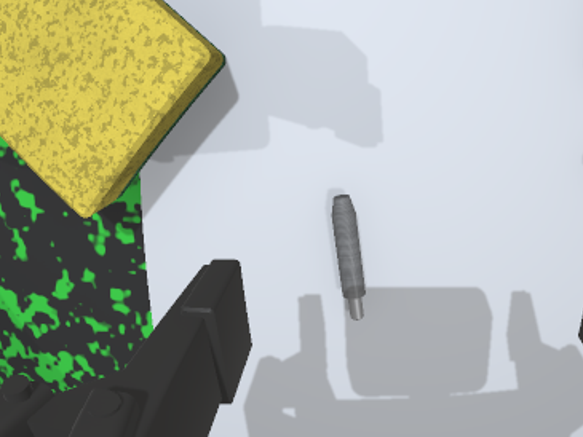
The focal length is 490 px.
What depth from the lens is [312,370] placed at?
20.8cm

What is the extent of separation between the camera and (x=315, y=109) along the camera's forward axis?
178 mm

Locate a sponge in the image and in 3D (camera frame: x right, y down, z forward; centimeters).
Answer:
(63, 48), at (-7.8, -5.4, 14.3)

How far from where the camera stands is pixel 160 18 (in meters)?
0.140

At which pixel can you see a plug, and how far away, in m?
(349, 254), 0.183 m

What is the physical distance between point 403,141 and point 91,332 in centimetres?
16.2

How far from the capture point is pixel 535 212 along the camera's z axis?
18.5cm

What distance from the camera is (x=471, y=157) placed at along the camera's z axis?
18.0 cm

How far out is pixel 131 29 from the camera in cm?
14.1

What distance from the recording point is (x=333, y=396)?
212 mm

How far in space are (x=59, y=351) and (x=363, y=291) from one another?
14.9cm

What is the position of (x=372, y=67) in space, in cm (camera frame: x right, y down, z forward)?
(3.0, -5.6, 17.3)

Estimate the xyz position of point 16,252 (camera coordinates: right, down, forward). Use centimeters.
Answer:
(-12.8, 1.8, 20.1)

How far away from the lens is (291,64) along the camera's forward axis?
174mm
